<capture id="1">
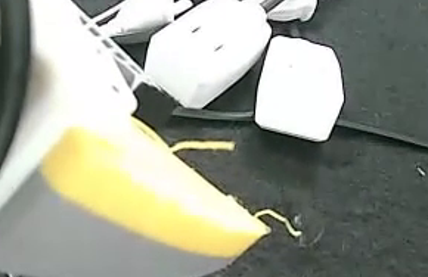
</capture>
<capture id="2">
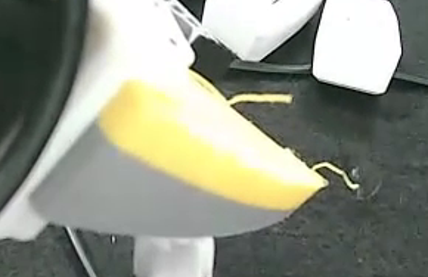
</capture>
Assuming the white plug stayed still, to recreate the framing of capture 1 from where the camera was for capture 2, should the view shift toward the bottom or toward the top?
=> toward the top
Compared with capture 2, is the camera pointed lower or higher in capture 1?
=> higher
